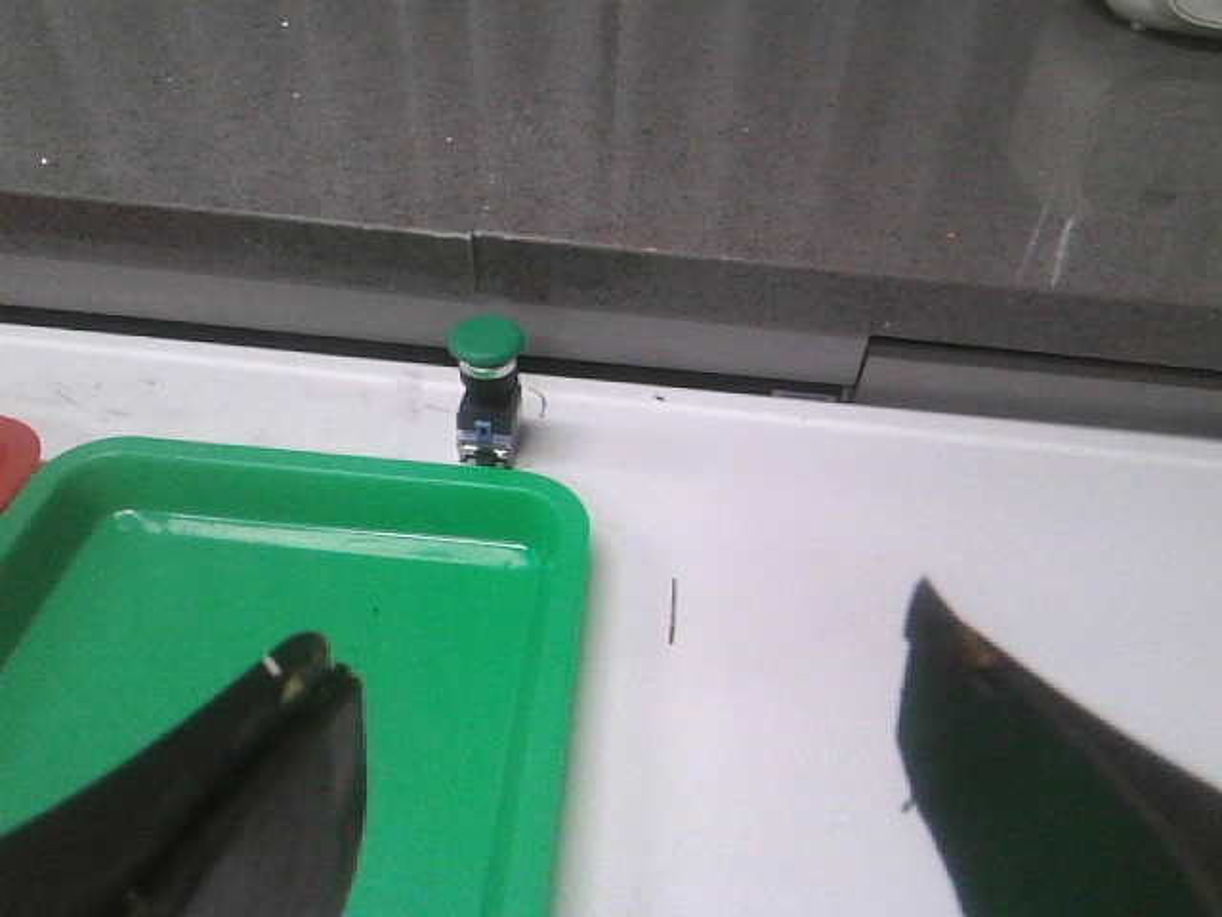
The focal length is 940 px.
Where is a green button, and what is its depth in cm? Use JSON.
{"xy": [485, 342], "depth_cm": 46.8}
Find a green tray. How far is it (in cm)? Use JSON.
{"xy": [163, 562], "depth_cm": 44.4}
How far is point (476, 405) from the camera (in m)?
0.486
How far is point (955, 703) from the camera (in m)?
0.099
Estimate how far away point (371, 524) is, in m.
0.465
